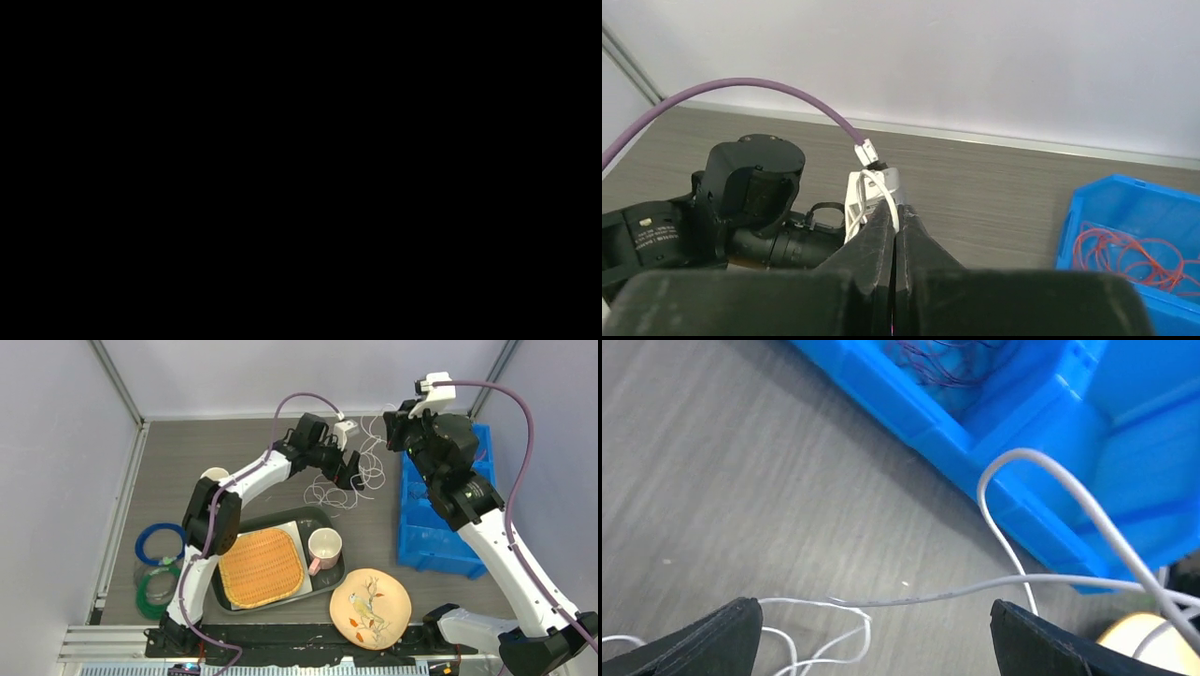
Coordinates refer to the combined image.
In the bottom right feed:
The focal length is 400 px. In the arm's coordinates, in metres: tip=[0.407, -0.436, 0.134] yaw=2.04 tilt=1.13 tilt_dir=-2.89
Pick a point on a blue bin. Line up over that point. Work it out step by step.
Blue bin: at (1127, 465)
Where the gripper would land: (802, 621)
Error right in the picture ≈ 0.292 m
Error up in the picture ≈ 0.147 m
Picture right, in the arm's axes = (cos(yaw), sin(yaw)) = (cos(2.04), sin(2.04)) = (-0.452, 0.892)
Picture up, in the arm's axes = (-sin(yaw), cos(yaw)) = (-0.892, -0.452)
Move = error right × picture right + error up × picture up = 0.292 × (-0.452, 0.892) + 0.147 × (-0.892, -0.452) = (-0.263, 0.194) m
New position = tip + move = (0.407, -0.436) + (-0.263, 0.194) = (0.144, -0.242) m
Distance to move = √((-0.263)² + 0.194²) = 0.327 m
Already lined up (within 0.02 m)? 0.327 ≥ 0.02, so no
